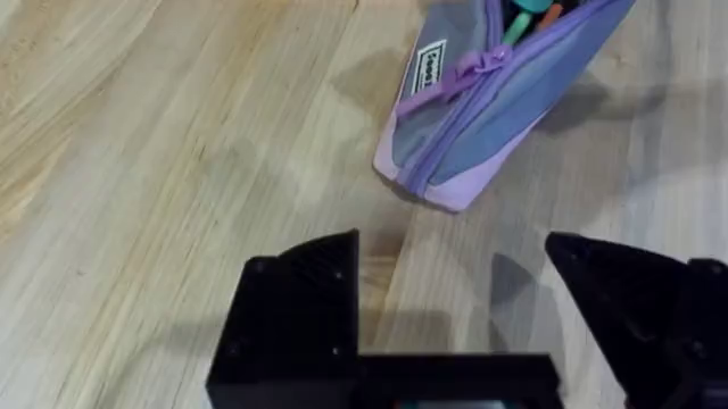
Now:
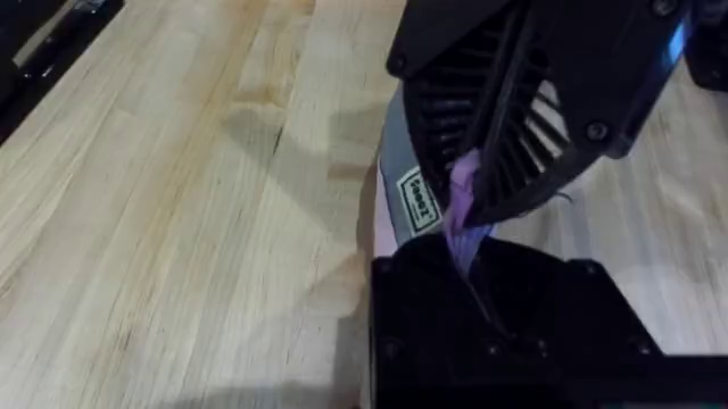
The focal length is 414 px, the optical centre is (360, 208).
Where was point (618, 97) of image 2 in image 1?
moved
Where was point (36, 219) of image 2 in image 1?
[128, 33]
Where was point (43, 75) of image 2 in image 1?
out of view
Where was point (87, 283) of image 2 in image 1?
[170, 97]
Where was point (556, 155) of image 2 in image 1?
moved
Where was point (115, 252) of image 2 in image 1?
[196, 75]
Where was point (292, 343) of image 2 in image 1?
[349, 183]
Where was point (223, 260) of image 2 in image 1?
[294, 100]
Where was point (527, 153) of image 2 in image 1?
moved
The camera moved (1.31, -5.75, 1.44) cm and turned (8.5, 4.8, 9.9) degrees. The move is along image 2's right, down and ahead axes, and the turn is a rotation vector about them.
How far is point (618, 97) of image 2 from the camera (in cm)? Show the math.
In image 1: it moved, so can't triangulate
Depth by eye ≈ 11.7 cm
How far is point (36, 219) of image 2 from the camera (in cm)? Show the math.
In image 1: (128, 33)
Lens distortion: small
Without the rotation = (128, 33) rotated by (-8.5, -4.8, -9.9) degrees = (70, 139)
Parallax in y = 139 - 219 = -80 px
Pixels from centre = 139 - 208 = -69 px
Depth = (focal length * move down - pixels from centre * move ahead) / parallax = (414 * (-5.75) - (-69) * 1.44) / (-80) = (-2380.5 - (-99.36)) / (-80) = -2281.14 / (-80) = 28.5 cm
